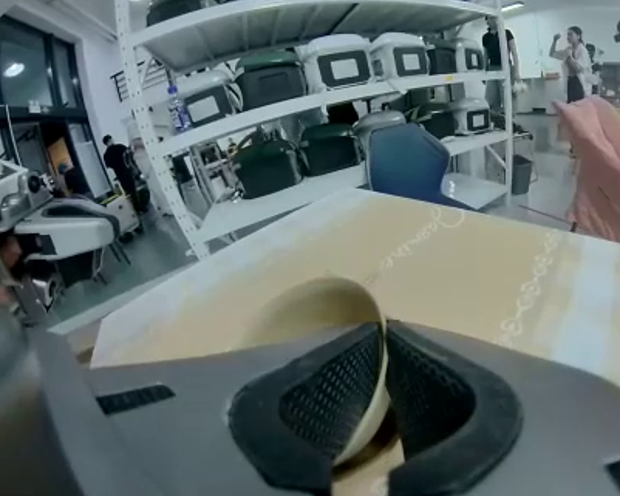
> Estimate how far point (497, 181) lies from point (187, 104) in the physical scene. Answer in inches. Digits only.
101.0
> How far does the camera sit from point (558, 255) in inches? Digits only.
6.4
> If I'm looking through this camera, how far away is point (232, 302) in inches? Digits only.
13.3
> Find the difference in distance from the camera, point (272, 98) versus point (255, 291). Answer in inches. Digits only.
20.8
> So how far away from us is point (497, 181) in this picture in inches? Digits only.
69.4
